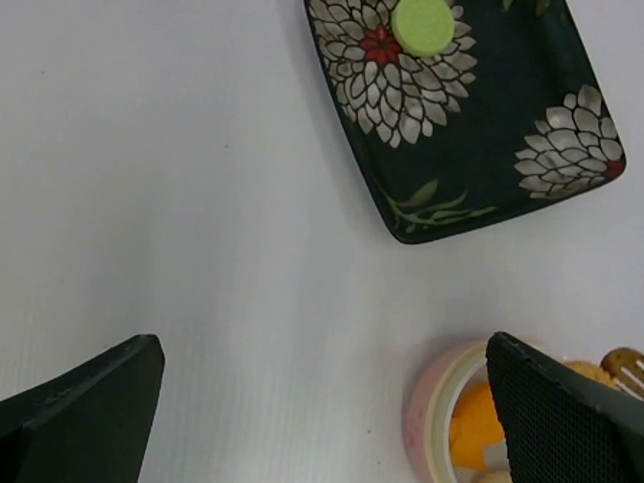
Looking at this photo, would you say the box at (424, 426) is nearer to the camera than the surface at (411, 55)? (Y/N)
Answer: Y.
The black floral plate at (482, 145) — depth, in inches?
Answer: Estimated at 15.5 in.
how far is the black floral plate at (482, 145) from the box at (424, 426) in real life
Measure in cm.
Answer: The distance is about 19.4 cm.
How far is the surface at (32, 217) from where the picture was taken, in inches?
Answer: 12.8 in or so.
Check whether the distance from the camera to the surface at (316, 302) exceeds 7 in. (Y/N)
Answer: Y.
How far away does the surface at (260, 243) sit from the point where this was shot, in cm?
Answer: Around 35.4 cm.
